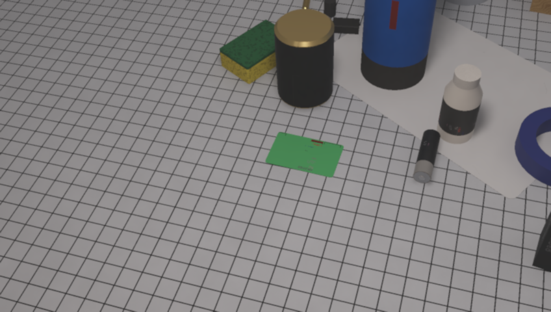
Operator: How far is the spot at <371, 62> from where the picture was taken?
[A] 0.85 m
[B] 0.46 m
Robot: [A]
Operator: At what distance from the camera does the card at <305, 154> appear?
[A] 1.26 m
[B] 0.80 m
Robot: [B]
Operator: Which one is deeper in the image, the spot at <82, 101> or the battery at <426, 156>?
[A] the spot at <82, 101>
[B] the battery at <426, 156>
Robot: [A]
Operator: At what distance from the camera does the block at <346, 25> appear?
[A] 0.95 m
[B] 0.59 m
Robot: [A]
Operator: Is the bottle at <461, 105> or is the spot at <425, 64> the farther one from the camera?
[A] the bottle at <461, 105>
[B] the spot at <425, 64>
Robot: [B]
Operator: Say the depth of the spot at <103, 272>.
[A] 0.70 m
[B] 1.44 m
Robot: [A]
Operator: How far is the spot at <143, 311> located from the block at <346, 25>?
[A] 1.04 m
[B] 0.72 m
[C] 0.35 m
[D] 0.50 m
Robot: [D]
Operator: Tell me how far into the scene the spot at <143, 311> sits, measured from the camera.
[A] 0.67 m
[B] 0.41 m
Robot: [A]
